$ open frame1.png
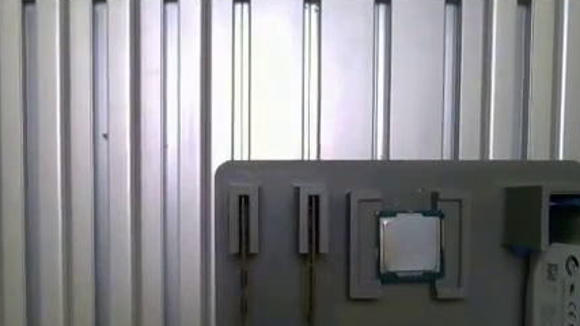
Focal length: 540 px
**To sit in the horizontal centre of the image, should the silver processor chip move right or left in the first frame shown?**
Left

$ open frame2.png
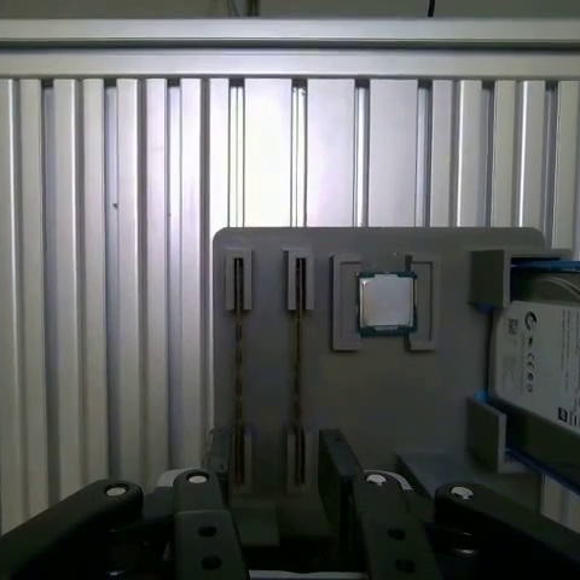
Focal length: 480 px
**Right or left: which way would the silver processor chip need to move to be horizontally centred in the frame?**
Left

